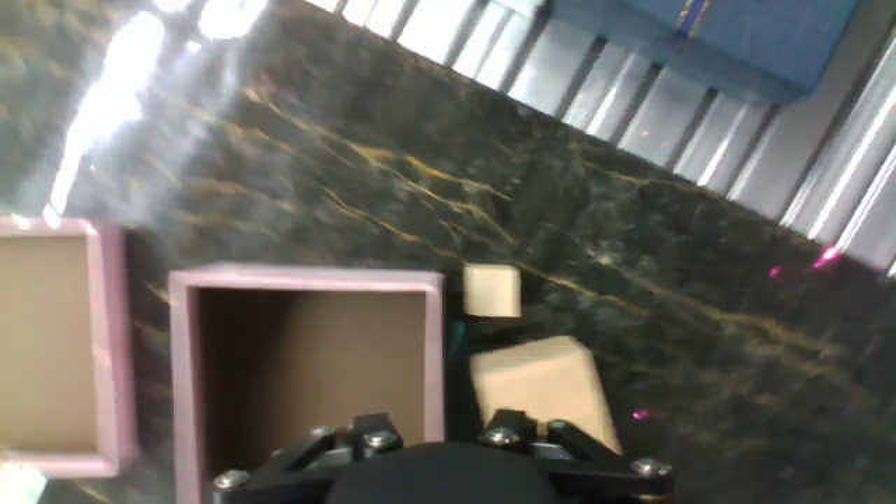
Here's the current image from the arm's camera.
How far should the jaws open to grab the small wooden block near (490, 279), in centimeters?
3.4
